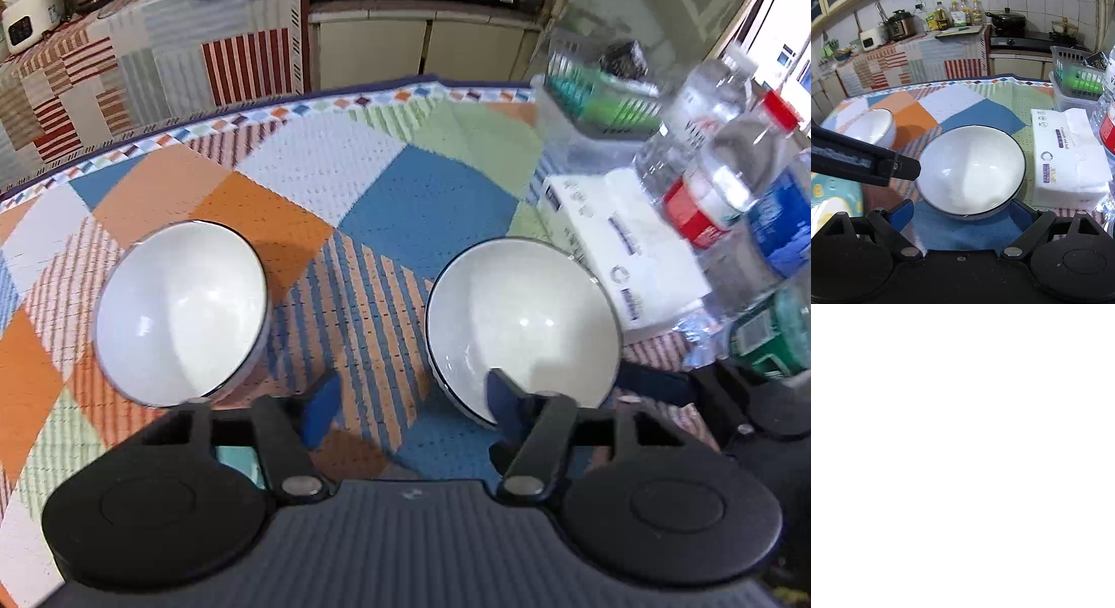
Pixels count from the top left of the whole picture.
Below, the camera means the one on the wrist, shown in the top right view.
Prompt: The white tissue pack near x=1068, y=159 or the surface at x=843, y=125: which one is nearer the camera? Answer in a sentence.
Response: Measured from the camera, the closer of the white tissue pack near x=1068, y=159 and the surface at x=843, y=125 is the white tissue pack near x=1068, y=159.

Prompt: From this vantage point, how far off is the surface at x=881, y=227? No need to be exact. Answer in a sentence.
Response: The depth at the surface at x=881, y=227 is 3 inches.

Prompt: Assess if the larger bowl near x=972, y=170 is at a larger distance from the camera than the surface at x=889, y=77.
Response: no

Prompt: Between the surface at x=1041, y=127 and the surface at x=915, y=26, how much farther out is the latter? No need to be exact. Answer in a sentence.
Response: Relative to the surface at x=1041, y=127, the surface at x=915, y=26 is further back by 38 inches.

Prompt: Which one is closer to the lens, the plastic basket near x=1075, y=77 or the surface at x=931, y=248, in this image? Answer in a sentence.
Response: The plastic basket near x=1075, y=77 and the surface at x=931, y=248 differ in depth, and the closer of them is the surface at x=931, y=248.

